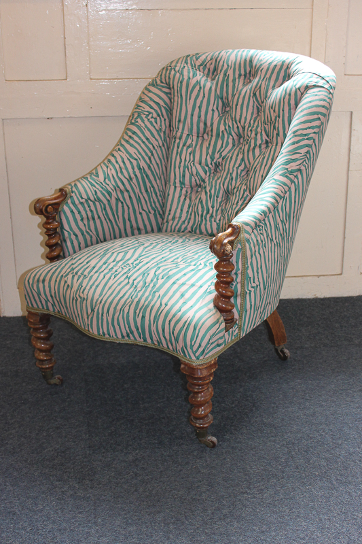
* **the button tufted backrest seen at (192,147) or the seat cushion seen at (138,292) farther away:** button tufted backrest
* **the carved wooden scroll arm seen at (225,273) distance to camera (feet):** 5.5
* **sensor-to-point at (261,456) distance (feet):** 5.9
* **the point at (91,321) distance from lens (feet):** 6.0
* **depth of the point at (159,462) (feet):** 5.9
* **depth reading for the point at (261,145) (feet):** 6.6
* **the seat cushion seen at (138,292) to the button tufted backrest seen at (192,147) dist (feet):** 2.0
